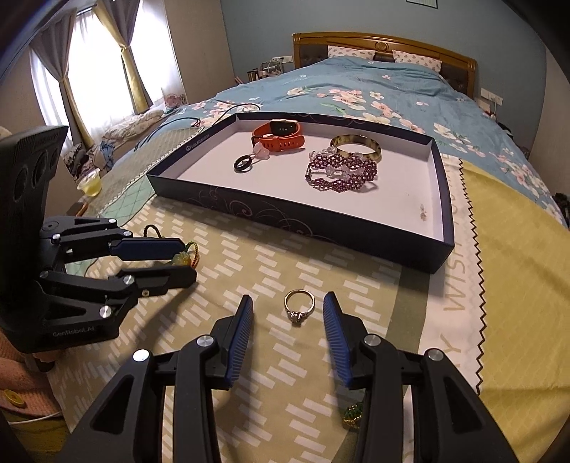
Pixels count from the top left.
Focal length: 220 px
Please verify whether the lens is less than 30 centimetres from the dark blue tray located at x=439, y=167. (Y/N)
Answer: Y.
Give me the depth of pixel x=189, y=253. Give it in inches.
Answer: 6.3 inches.
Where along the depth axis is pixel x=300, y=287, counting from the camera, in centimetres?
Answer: 13.7 centimetres.
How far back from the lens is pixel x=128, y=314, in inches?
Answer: 5.2 inches.
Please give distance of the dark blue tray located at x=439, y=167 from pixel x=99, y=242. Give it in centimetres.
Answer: 30.8 centimetres.
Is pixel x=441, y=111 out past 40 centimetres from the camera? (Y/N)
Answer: Y.
